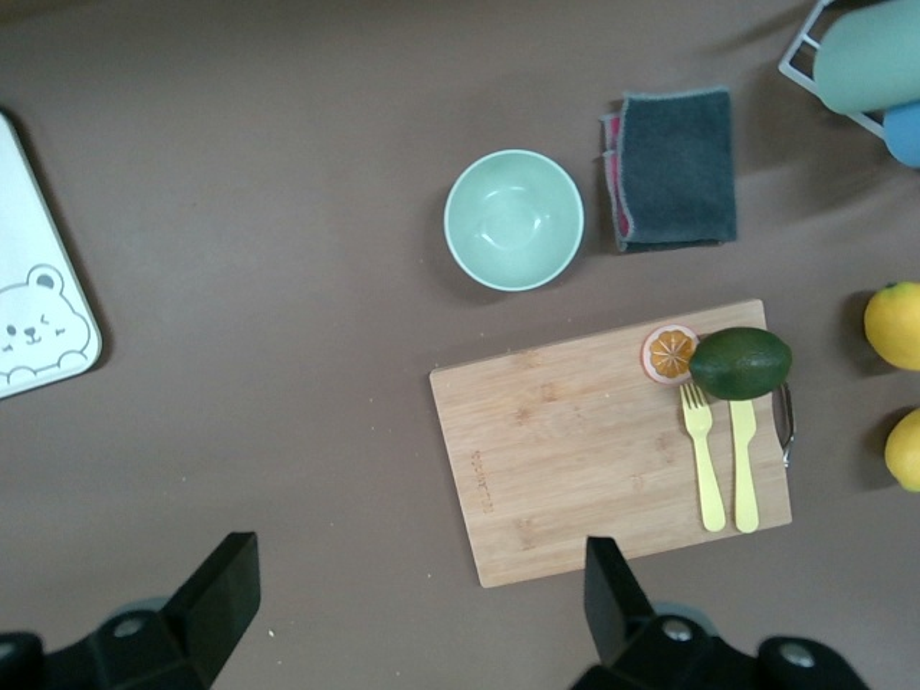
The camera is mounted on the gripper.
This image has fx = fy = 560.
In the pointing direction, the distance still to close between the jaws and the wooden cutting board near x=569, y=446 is 38.3 cm.
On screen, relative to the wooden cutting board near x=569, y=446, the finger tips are lower.
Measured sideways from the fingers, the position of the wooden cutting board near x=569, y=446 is 12.1 cm right.
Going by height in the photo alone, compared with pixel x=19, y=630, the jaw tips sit higher.
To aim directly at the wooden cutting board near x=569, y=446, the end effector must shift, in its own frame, down.
